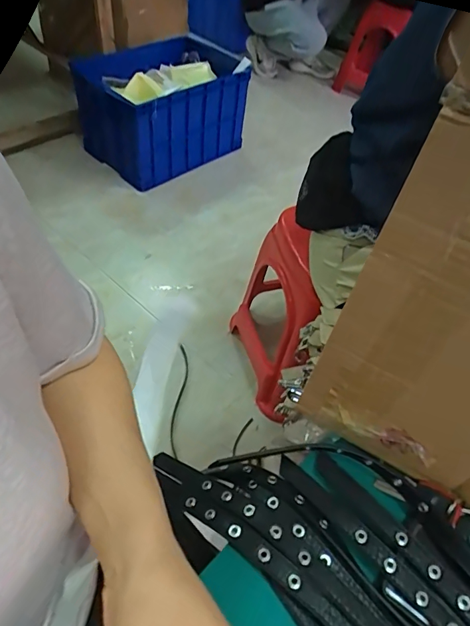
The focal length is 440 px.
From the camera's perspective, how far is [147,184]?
5.210ft

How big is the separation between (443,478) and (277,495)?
0.154 metres

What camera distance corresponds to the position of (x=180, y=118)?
1.520 m

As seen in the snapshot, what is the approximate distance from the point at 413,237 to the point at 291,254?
0.673 meters

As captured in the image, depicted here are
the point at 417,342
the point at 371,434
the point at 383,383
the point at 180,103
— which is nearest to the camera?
the point at 417,342

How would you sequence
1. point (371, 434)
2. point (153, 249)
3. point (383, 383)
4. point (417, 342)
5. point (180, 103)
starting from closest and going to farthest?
point (417, 342) < point (383, 383) < point (371, 434) < point (180, 103) < point (153, 249)

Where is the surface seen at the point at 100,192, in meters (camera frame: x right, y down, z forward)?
(-0.504, -0.452, 1.662)

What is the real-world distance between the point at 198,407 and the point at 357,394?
93.2 cm

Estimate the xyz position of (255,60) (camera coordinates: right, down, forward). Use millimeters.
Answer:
(96, -1162, 2032)

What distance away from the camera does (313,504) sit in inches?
15.82

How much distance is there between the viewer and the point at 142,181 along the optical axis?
1577 millimetres

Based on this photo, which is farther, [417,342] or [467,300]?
[417,342]

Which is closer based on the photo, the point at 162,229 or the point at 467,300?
the point at 467,300

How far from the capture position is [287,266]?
0.993 meters

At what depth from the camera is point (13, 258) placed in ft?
0.826

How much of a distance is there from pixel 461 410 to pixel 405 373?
0.049 meters

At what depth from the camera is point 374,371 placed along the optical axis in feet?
1.233

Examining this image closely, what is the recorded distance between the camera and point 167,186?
64.66 inches

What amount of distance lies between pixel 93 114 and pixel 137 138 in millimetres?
208

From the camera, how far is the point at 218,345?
1332 mm

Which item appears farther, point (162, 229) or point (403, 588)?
point (162, 229)

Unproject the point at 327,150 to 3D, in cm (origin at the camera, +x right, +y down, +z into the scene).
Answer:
(15.8, -27.9, 75.8)

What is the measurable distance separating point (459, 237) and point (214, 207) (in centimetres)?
143.5
